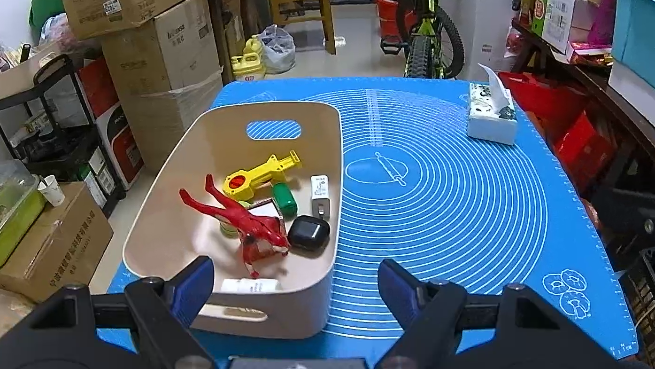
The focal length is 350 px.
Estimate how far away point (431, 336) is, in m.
0.068
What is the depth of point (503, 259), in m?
0.375
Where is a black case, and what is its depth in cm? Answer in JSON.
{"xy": [307, 233], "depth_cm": 41.2}
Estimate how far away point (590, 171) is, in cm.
79.1
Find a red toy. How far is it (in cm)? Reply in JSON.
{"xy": [250, 223], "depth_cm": 35.8}
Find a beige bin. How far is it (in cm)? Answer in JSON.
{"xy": [166, 197], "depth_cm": 38.2}
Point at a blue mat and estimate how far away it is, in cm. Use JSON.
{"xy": [461, 212], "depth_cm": 44.5}
